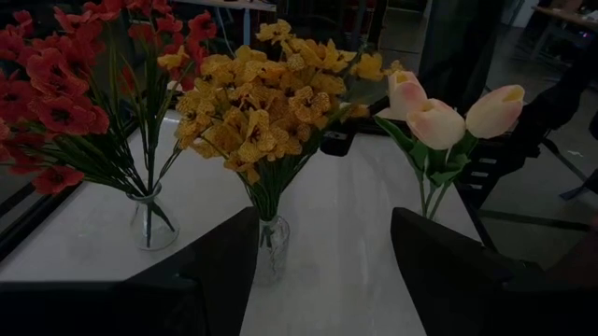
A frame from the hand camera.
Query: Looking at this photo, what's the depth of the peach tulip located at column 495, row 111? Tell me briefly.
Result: About 22.1 centimeters.
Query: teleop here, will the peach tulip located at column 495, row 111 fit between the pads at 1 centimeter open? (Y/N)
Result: N.
